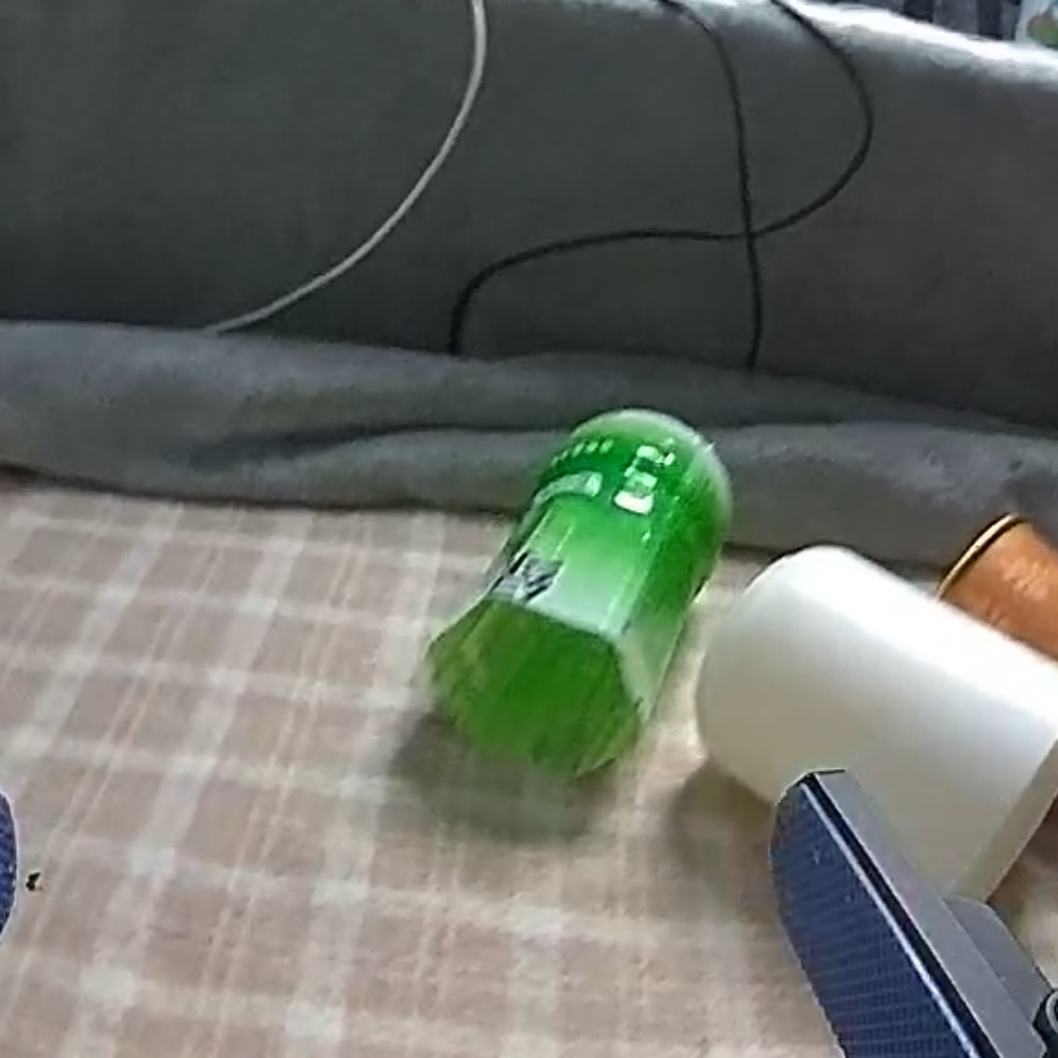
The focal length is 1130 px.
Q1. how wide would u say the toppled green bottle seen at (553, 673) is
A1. That'd be about 5.6 centimetres.

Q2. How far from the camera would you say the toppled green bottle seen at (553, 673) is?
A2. 29.0 centimetres, roughly.

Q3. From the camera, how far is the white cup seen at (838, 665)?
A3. Looks like 26.1 centimetres.

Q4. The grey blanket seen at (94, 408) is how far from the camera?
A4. Looks like 40.9 centimetres.

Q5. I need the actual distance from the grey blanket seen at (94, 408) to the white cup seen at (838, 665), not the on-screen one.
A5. Roughly 27.5 centimetres.

